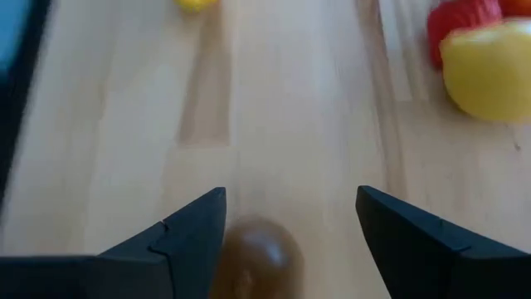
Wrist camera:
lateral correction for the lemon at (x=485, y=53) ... Right
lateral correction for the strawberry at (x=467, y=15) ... Right
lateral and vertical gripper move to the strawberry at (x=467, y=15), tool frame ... Right: 8.8 centimeters, then up: 7.2 centimeters
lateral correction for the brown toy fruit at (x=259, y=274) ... Left
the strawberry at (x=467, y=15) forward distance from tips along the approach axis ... 5.3 centimeters
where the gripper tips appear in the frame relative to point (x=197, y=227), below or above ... Above
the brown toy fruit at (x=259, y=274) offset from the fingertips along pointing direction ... 0.7 centimeters
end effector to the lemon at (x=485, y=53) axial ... 3.0 centimeters
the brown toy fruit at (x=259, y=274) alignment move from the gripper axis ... Left: 1.6 centimeters, then down: 4.9 centimeters
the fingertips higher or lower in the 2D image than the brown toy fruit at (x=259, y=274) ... Higher
